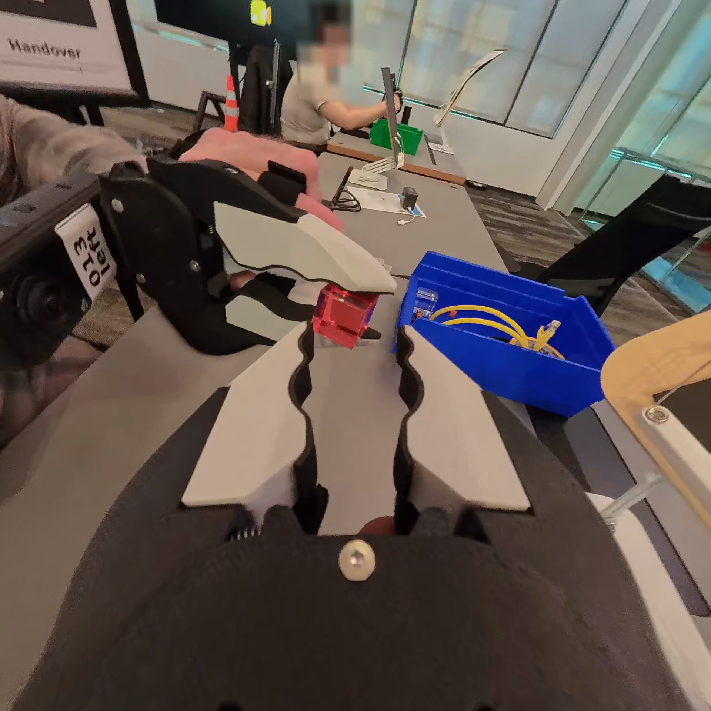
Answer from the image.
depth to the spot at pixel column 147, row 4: 3.216 m.
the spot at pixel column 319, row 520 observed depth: 0.284 m.
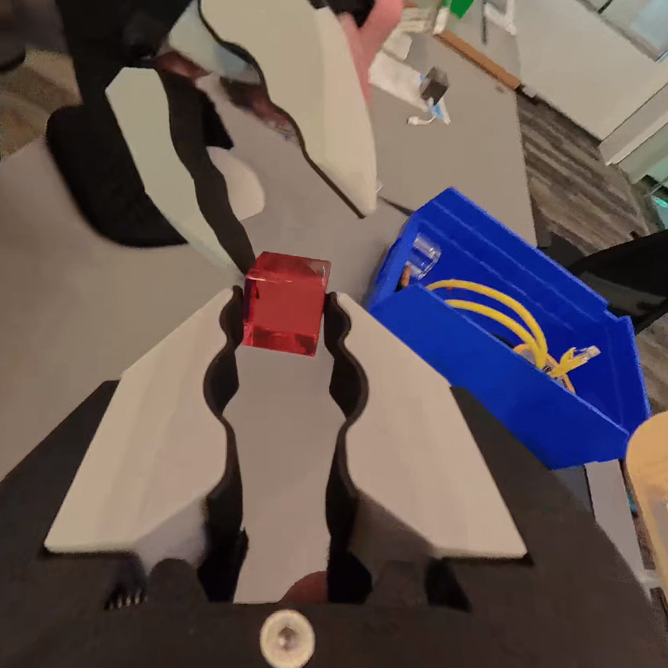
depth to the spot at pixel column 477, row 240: 0.580 m.
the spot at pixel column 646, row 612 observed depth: 0.061 m.
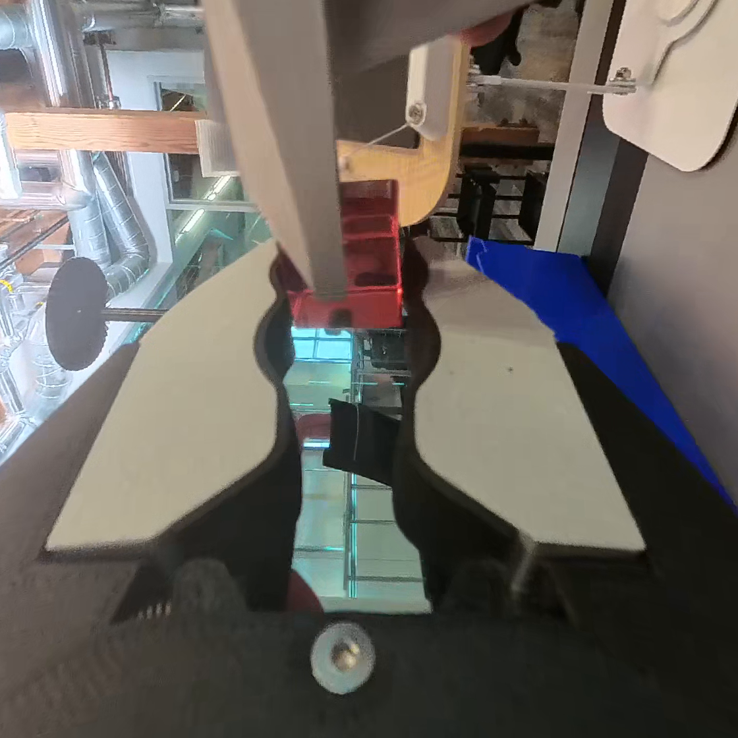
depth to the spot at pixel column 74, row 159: 2.740 m.
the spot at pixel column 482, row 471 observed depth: 0.074 m.
